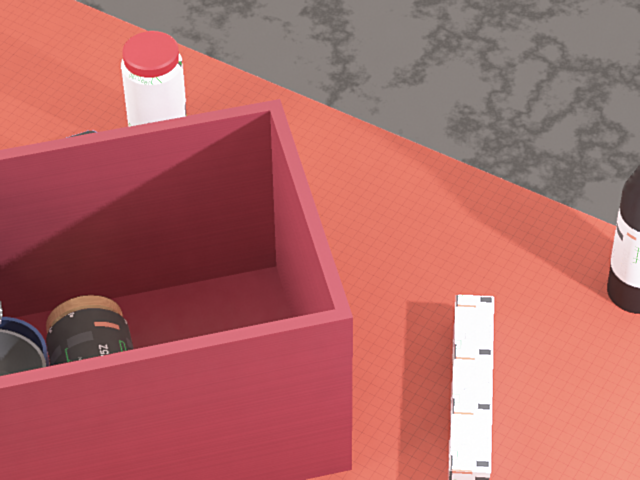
1. Which is the more distant of the box at (471, 389) and pixel (9, 123)?
In this photo, of the box at (471, 389) and pixel (9, 123), the more distant one is pixel (9, 123).
2. please estimate depth for the jar at (152, 78)
Measure in metres.
The jar at (152, 78) is at a depth of 1.91 metres.
3. Assess if pixel (53, 336) is at a larger distance from the camera than pixel (505, 77).
No
4. Find the depth of pixel (633, 413). Measure in metres.
The depth of pixel (633, 413) is 1.78 metres.
5. Can you estimate how far the jar at (152, 78) is from the box at (471, 389) in metres?
The vector from the box at (471, 389) to the jar at (152, 78) has a length of 0.45 metres.
